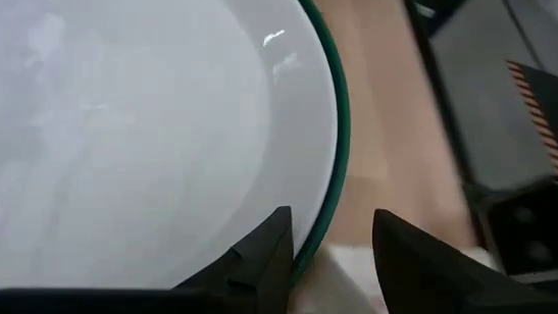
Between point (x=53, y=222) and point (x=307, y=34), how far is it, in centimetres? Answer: 12.9 centimetres
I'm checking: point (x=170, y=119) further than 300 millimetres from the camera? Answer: no
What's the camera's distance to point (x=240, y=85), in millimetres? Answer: 155 millimetres
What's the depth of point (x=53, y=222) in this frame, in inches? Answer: 4.3 inches
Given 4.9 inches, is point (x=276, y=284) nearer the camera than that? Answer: yes
